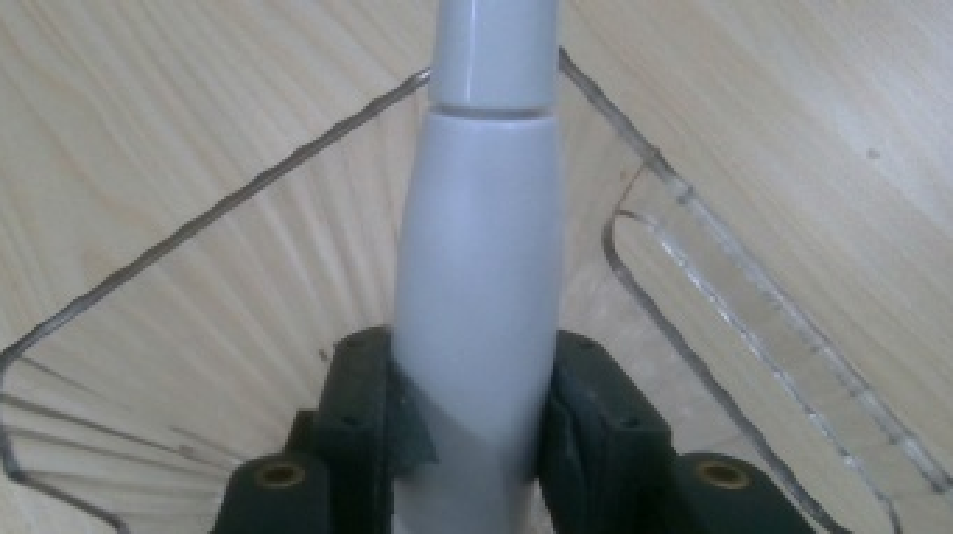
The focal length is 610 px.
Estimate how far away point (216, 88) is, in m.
0.223
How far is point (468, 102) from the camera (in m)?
0.078
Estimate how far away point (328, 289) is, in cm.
19.8
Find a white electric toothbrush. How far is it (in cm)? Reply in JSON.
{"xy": [479, 241], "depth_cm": 8.1}
